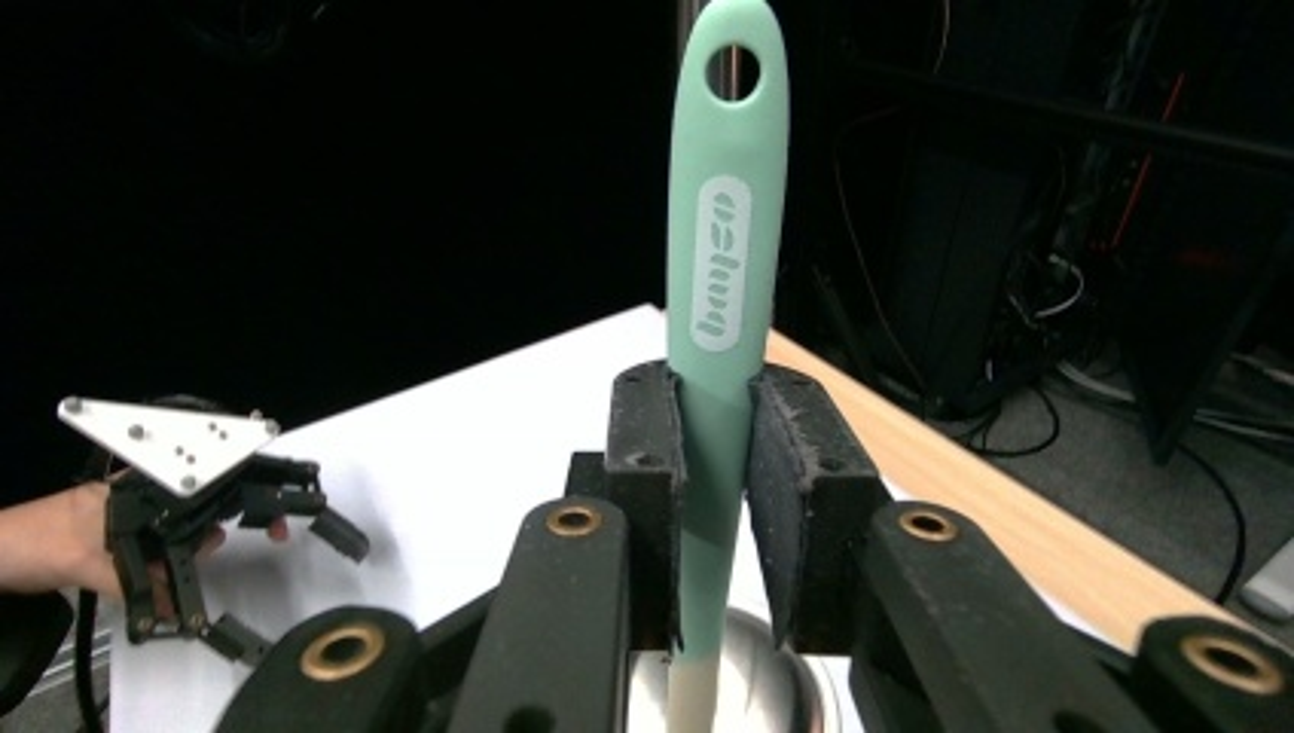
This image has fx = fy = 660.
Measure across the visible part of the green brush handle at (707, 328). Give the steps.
Real size ≈ 1.4 cm
Edges: (669, 326), (767, 332)
Size in the image = √((767 − 669)² + (332 − 326)²) = 98 px
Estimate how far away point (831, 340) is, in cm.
163.8
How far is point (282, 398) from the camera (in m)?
1.120
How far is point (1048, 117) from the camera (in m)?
0.983
